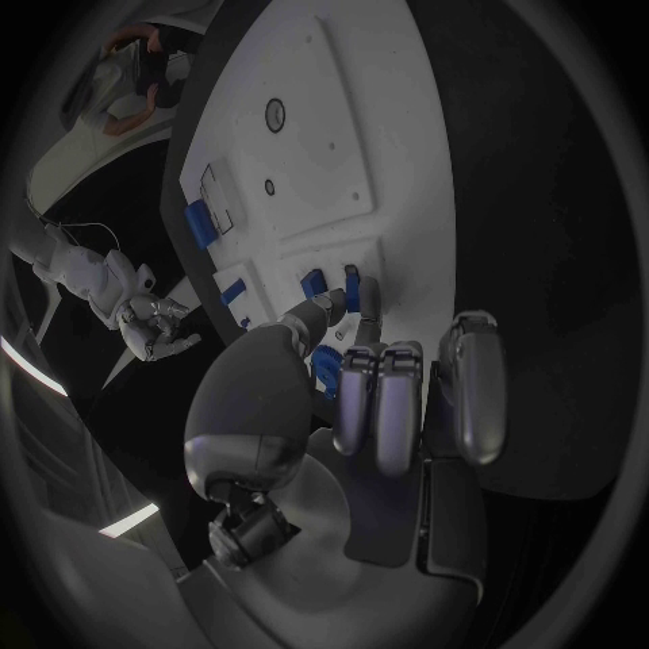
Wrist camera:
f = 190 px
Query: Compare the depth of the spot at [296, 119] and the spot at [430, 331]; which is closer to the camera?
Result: The spot at [296, 119].
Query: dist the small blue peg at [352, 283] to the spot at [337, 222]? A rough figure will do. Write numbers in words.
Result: Forty millimetres.
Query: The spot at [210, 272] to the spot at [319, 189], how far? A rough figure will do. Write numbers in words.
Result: Three hundred seventy-four millimetres.
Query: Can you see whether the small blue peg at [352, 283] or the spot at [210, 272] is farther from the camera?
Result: The spot at [210, 272].
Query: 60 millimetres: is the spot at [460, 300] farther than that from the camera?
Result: Yes.
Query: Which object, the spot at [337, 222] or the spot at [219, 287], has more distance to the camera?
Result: The spot at [219, 287].
